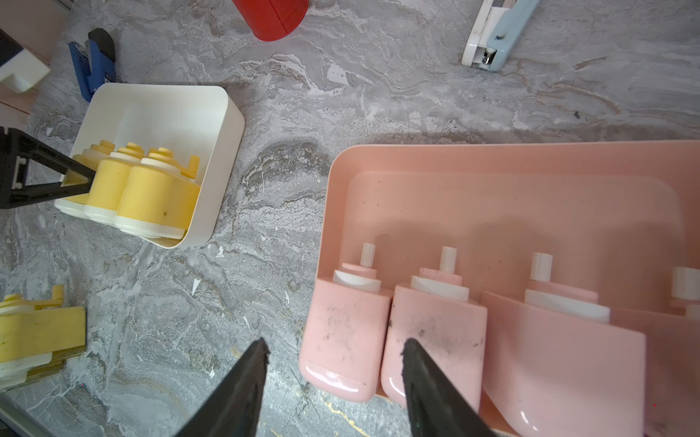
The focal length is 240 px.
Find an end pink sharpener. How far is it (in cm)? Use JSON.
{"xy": [348, 311], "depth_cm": 15.7}
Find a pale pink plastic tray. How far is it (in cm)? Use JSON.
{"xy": [596, 204], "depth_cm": 19.3}
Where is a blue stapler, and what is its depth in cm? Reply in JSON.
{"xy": [103, 55], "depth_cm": 42.6}
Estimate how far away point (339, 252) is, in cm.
24.4
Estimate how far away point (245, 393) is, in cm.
7.3
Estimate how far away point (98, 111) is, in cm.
37.4
